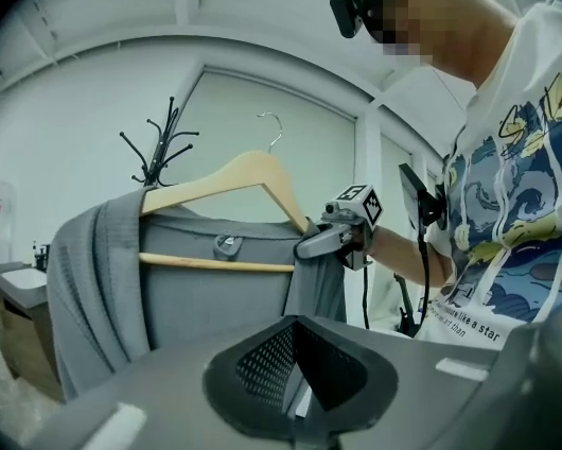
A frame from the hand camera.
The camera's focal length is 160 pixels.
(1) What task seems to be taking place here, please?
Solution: Putting a grey garment on a hanger.
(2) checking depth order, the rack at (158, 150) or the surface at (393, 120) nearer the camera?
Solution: rack at (158, 150)
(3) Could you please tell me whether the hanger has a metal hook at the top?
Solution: Yes, it does.
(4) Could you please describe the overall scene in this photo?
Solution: A grey garment is draped over a light wooden hanger in a white-walled room, and a person on the right is reaching toward it with a gripper device marked with a black-and-white square tag. The person wears a white top with a colourful printed design, and a black coat stand is visible in the background. Part of a dark gripper fills the bottom of the view.
